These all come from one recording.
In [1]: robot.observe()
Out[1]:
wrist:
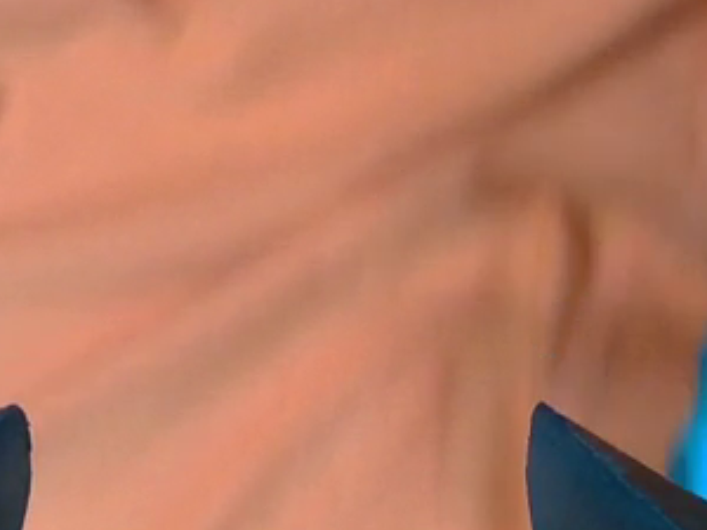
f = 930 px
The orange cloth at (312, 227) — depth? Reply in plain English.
Approximately 23.1 centimetres.
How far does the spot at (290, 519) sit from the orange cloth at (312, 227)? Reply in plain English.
About 8.3 centimetres.
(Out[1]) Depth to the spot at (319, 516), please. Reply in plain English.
Somewhere near 24.9 centimetres.
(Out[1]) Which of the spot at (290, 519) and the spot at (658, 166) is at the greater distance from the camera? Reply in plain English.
Looks like the spot at (290, 519).
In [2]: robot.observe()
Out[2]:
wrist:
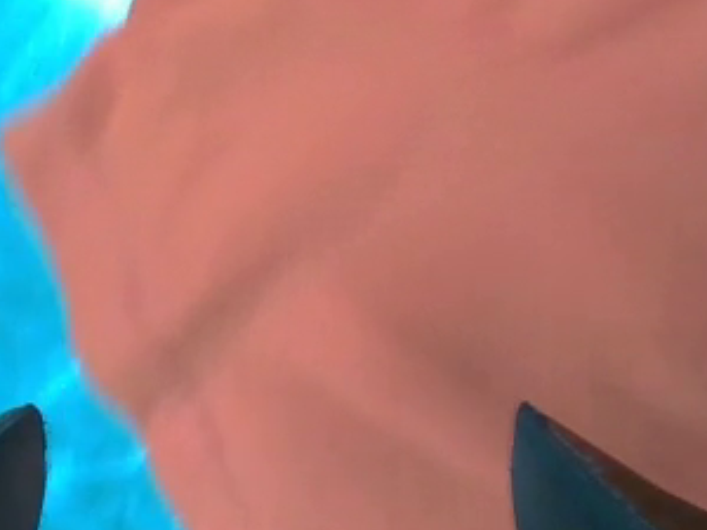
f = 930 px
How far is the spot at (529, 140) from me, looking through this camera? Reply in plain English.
Close to 19.5 centimetres.
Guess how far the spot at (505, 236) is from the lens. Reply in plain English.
Somewhere near 20.2 centimetres.
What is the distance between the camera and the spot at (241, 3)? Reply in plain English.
I'd estimate 20.3 centimetres.
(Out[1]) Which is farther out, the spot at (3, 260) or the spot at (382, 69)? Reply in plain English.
That would be the spot at (3, 260).
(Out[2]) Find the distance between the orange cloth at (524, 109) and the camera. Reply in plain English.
Approximately 19.4 centimetres.
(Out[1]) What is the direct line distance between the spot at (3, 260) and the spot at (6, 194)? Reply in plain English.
I'd say 2.0 centimetres.
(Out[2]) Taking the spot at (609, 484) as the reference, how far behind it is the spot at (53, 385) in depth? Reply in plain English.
It's 13.8 centimetres farther away.
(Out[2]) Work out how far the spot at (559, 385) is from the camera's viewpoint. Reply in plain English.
I'd say 20.7 centimetres.
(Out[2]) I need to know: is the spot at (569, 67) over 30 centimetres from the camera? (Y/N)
N
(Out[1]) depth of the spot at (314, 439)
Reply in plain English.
About 24.4 centimetres from the camera.
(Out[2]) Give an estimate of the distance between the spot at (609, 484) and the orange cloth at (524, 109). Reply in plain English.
They're about 10.4 centimetres apart.
